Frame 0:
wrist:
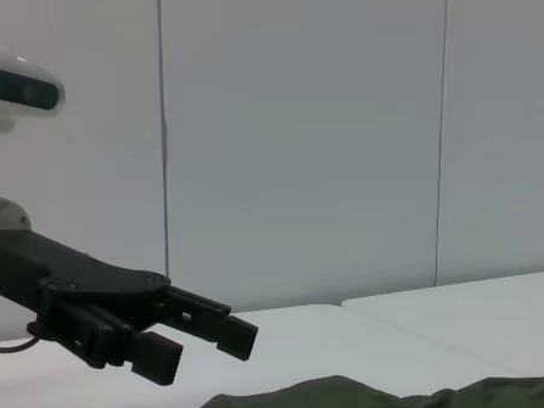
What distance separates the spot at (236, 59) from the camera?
886 mm
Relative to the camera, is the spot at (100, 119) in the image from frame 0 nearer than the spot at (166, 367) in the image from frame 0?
no
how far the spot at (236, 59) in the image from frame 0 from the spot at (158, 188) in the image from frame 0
179 mm
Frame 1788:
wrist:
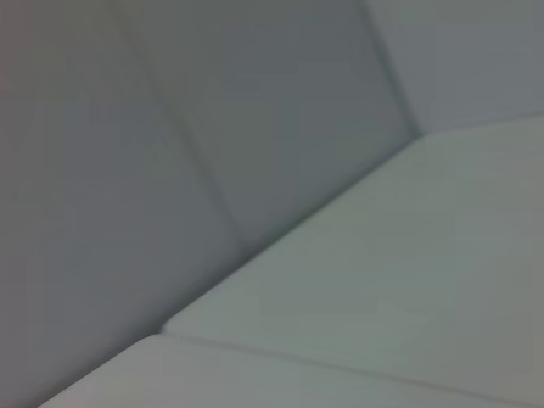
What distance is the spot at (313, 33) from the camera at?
1068 mm
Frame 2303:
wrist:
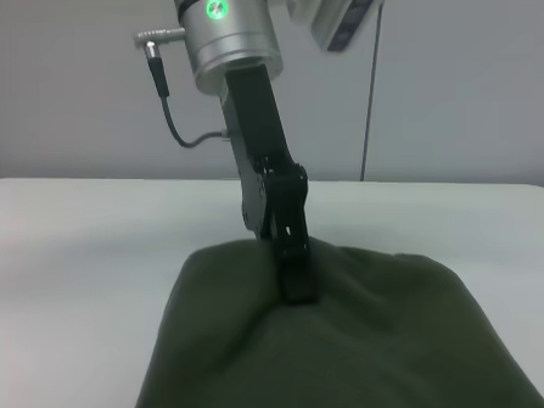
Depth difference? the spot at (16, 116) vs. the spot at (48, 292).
220 mm
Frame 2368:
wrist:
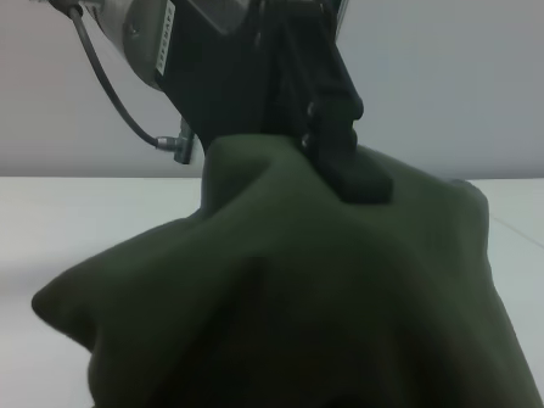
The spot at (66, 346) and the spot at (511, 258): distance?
397 mm
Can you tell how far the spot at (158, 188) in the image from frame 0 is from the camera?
862 mm
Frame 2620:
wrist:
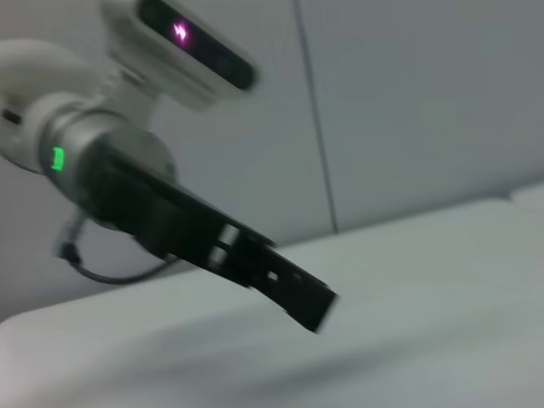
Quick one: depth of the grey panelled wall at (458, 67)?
869 mm
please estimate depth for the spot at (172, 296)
762 mm
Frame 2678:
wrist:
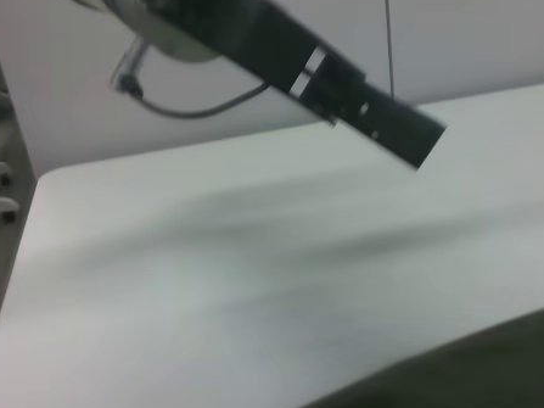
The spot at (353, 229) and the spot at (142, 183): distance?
237 mm
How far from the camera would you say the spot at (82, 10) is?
734 mm
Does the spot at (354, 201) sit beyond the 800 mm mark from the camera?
no
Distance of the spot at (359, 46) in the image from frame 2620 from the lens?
835 mm
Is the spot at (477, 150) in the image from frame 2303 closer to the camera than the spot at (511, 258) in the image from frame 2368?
no
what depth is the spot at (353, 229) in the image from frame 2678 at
549 mm
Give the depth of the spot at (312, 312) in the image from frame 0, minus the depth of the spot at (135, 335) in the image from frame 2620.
215 mm
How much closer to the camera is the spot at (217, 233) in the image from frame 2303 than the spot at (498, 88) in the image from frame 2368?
254 mm
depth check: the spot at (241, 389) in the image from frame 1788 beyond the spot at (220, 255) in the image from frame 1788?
no
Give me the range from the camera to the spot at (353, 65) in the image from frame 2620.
838 mm
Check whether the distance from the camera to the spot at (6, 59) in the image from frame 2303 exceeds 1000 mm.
no
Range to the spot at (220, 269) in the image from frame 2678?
517 mm
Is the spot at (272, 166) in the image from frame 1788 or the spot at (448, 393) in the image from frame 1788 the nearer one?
the spot at (448, 393) in the image from frame 1788
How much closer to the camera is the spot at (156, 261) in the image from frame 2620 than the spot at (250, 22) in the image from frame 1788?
168 mm
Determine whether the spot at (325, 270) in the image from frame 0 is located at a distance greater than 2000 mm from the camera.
no
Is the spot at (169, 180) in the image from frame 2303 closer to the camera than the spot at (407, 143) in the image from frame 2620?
yes
